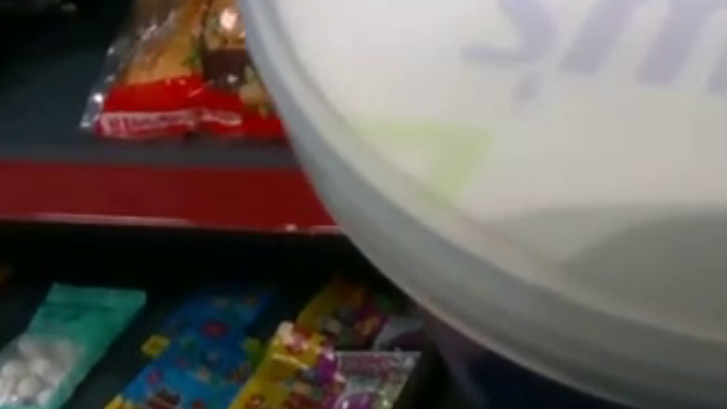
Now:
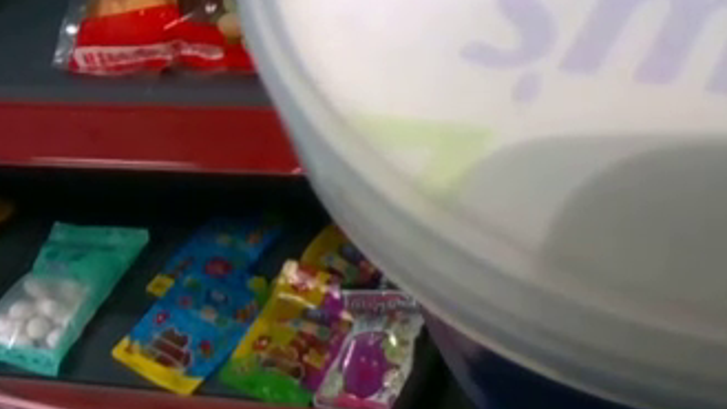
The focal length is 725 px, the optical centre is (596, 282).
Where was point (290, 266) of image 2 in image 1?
[285, 327]
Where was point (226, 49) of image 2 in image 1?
[244, 116]
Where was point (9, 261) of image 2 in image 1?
[5, 322]
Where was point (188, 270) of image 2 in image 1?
[184, 331]
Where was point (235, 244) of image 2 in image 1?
[231, 306]
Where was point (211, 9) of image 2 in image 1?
[232, 80]
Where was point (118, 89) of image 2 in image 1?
[139, 153]
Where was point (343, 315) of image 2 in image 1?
[336, 376]
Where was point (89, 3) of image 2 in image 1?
[118, 73]
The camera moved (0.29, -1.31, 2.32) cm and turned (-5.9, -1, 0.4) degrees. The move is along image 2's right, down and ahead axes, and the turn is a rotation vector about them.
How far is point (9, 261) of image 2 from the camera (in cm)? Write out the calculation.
Match in image 1: (5, 322)
Lens distortion: small
Corrected for the turn = (5, 322) rotated by (5.9, 1, -0.4) degrees = (26, 251)
Parallax in x = 26 - 9 = 17 px
Pixels from centre = 26 - 596 = -570 px
Depth = (focal length · move right - pixels from centre · move ahead) / parallax = (725 · 0.29 - (-570) · 2.32) / 17 = (210.25 - (-1322.4)) / 17 = 1532.65 / 17 = 90.2 cm
